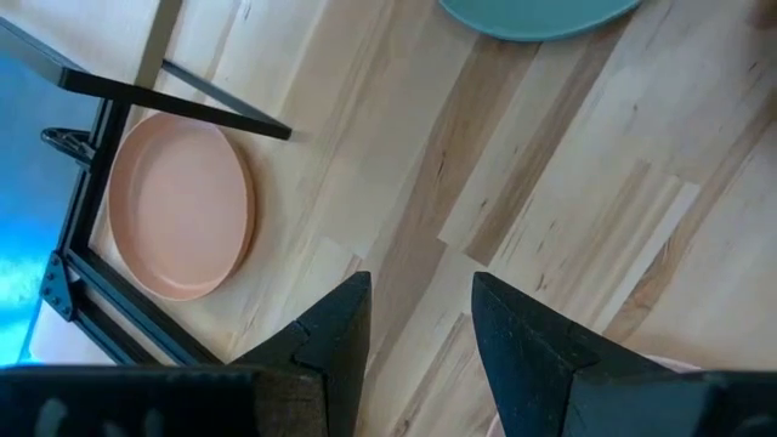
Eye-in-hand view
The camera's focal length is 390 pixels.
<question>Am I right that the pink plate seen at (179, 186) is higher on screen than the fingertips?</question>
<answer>yes</answer>
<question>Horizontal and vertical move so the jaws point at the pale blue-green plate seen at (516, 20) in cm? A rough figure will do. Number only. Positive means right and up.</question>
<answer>8, 10</answer>
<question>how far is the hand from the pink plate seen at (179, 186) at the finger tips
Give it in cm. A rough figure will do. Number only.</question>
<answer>37</answer>
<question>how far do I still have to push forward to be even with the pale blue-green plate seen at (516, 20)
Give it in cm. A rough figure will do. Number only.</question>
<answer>21</answer>
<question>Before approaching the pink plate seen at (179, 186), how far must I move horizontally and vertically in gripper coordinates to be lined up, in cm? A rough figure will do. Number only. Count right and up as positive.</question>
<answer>-23, -5</answer>
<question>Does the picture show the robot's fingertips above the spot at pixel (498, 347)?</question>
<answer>yes</answer>
